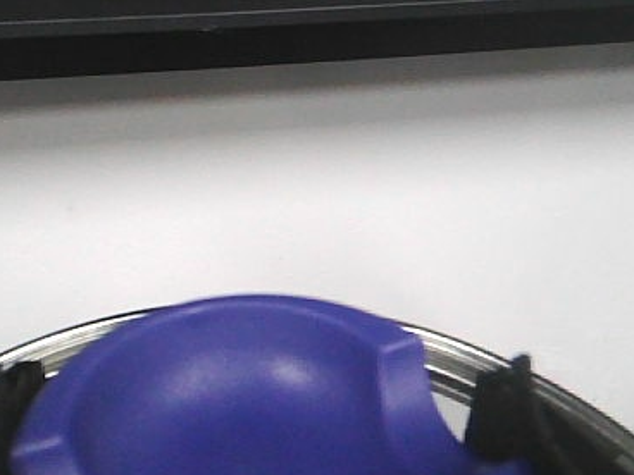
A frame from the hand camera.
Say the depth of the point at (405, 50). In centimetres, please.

35.2

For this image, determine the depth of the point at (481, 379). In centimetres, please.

10.9

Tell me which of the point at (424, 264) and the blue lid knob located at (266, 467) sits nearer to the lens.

blue lid knob located at (266, 467)

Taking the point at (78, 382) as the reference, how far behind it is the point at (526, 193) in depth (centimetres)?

36.3

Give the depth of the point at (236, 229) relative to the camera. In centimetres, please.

42.2

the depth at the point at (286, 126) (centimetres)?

41.1

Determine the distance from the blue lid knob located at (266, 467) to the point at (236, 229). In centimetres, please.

32.2

